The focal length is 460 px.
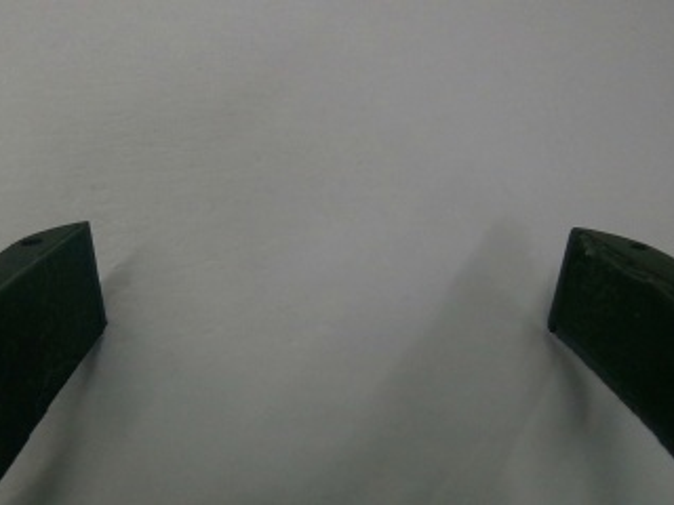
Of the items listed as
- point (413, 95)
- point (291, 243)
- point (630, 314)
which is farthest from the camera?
point (413, 95)

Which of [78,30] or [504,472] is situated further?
[78,30]

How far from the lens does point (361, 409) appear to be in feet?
0.308

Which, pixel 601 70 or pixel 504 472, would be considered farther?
pixel 601 70

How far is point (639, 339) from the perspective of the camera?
0.244 feet

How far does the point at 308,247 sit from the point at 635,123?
0.101m

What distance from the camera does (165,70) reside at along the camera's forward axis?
12.3 centimetres

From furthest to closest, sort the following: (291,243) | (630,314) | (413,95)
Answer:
(413,95), (291,243), (630,314)

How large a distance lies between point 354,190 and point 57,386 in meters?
0.076

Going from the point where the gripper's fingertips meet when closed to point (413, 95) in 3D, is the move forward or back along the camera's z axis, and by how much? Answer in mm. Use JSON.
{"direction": "forward", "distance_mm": 22}

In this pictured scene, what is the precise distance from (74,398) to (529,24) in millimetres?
162

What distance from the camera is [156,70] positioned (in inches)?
4.82

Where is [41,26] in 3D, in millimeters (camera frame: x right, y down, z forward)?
(-85, -65, 124)

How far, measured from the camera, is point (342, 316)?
0.333ft

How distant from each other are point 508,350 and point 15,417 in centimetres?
9.3

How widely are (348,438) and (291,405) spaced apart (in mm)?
13

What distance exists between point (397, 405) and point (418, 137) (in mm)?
69

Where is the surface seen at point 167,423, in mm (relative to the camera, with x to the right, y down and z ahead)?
(-34, 34, 88)

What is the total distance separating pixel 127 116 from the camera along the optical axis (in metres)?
0.115

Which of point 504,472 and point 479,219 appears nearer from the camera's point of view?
point 504,472

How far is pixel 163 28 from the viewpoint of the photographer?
0.129 metres

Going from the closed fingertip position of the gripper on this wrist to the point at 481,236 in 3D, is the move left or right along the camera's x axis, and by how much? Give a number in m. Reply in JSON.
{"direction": "right", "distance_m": 0.039}

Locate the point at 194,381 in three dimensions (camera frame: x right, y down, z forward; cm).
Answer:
(-2.9, 2.7, 9.2)

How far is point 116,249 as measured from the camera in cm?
10.1

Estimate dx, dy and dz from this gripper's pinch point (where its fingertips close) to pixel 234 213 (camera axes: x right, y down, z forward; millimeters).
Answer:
(-20, -5, 0)

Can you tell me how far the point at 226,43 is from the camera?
129mm

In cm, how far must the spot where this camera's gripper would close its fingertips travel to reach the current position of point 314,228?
0.2
